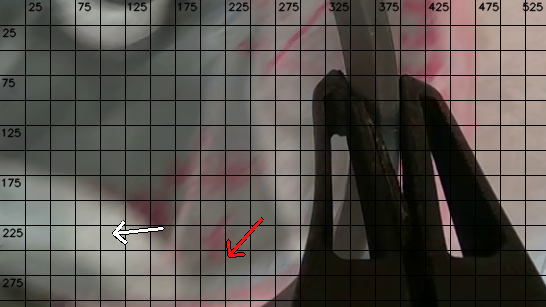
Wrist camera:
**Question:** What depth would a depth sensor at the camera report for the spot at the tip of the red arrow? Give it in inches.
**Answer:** 9.2 inches

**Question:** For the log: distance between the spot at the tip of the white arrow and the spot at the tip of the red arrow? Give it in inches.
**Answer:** 2.0 inches

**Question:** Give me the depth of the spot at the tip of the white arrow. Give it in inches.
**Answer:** 9.6 inches

